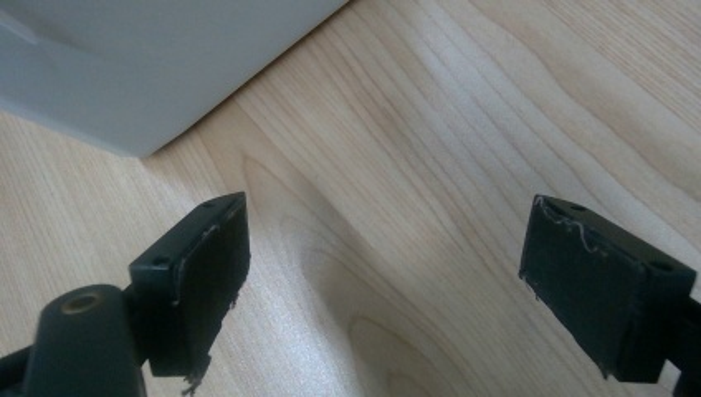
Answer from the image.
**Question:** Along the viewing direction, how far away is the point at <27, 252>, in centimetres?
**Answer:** 15.2 centimetres

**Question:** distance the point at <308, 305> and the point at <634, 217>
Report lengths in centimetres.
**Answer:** 11.4 centimetres

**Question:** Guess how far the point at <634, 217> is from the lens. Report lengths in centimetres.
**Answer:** 11.8 centimetres

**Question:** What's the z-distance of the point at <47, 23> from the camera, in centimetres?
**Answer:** 8.6 centimetres

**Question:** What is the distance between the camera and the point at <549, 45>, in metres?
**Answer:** 0.136 metres

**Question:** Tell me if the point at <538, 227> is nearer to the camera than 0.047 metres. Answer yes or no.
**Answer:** no

